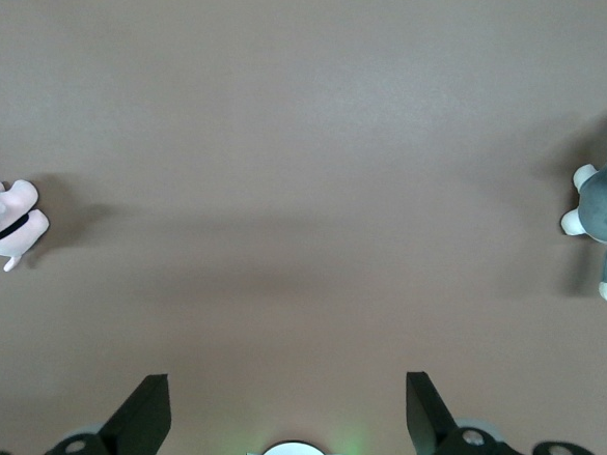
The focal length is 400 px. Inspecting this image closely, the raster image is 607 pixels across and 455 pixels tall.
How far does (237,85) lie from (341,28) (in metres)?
0.177

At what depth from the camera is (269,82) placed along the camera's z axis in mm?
612

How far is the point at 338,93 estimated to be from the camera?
609mm

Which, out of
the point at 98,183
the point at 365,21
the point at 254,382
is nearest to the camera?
the point at 365,21

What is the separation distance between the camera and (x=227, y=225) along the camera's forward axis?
658 mm

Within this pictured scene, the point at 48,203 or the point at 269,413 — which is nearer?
the point at 48,203

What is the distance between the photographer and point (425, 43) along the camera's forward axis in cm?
58.7

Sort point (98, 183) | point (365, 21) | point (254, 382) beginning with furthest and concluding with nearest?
point (254, 382) > point (98, 183) > point (365, 21)

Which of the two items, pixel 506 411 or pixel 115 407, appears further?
pixel 115 407

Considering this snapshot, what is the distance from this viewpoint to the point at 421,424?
12.4cm

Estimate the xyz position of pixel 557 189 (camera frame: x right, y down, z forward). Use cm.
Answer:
(39.8, -6.0, 61.4)

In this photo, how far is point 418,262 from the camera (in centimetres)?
65.1

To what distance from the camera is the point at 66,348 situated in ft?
2.363

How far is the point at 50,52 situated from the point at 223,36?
0.269 m

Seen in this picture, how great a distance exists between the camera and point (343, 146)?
623 mm

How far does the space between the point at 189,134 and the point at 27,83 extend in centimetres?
26.3

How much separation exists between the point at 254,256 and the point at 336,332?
0.624 feet

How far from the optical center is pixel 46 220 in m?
0.663

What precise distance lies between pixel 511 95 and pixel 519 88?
0.051 feet

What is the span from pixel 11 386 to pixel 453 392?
80.0cm

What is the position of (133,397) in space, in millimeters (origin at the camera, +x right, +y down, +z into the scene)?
(-55, 56, 131)

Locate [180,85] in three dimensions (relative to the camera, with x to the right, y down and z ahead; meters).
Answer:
(-0.189, -0.218, 0.621)

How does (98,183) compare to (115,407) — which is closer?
(98,183)
